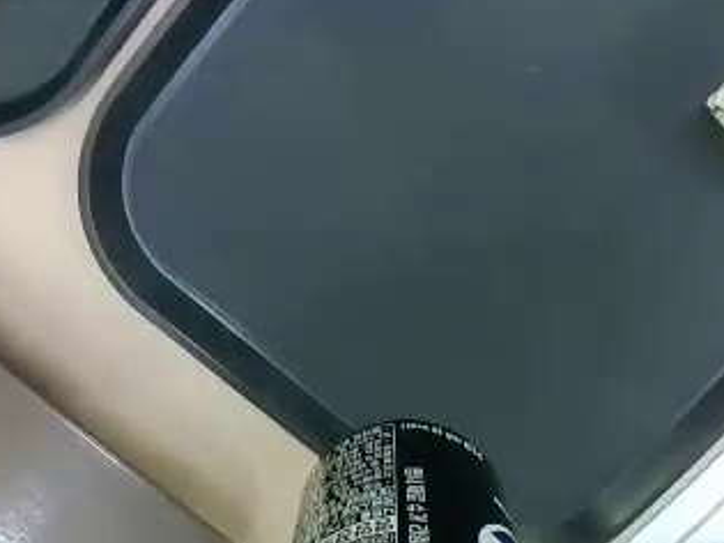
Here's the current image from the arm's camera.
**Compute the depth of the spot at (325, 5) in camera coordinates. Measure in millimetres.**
Approximately 298mm.

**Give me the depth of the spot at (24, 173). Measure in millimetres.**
Depth: 300mm.

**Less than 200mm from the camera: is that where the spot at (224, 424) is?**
No.

